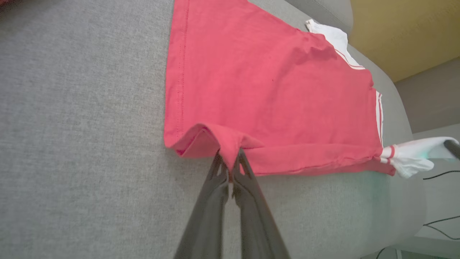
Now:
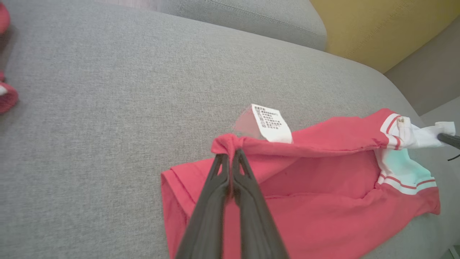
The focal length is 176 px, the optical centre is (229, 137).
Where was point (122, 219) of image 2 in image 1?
[138, 111]
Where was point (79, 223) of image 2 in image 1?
[102, 102]
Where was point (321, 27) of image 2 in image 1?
[349, 18]
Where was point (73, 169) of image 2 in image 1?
[103, 58]
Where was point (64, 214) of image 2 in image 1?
[89, 92]
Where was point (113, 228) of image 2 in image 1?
[129, 116]
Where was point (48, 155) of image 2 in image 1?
[82, 40]
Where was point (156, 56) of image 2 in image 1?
out of view
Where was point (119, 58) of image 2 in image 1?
out of view
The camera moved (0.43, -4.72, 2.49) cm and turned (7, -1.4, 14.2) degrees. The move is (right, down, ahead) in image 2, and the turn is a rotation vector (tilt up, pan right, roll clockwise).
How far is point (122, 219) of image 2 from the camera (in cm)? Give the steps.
Same point in image 1: (138, 111)
Lens distortion: small
Without the rotation = (138, 111) rotated by (-7, 1.4, -14.2) degrees = (143, 155)
Shift in y = 155 - 219 = -64 px
Pixels from centre = 155 - 137 = 18 px
Depth = (focal length * move down - pixels from centre * move ahead) / shift = (176 * (-4.72) - 18 * 2.49) / (-64) = (-830.72 - 44.82) / (-64) = -875.54 / (-64) = 13.7 cm
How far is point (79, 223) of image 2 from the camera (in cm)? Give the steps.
Same point in image 1: (102, 102)
Lens distortion: too large to triangulate
Depth ~ 12.2 cm
